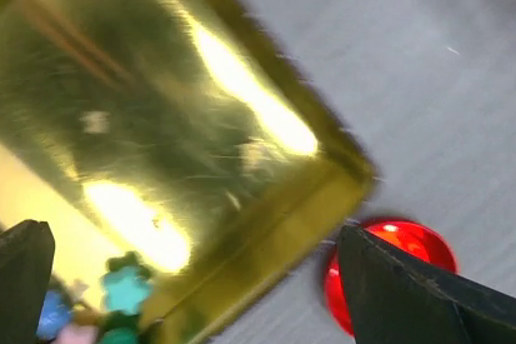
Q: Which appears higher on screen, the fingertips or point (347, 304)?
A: In the photo, the fingertips appear higher than point (347, 304).
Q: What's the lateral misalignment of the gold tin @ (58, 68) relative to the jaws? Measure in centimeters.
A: Something like 6.0 centimeters left.
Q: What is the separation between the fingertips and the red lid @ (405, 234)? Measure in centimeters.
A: About 13.5 centimeters from the red lid @ (405, 234).
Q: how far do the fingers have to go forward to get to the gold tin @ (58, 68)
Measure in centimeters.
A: About 9.3 centimeters, forward only.
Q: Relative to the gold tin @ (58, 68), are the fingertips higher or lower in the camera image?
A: The fingertips are lower in the camera image.
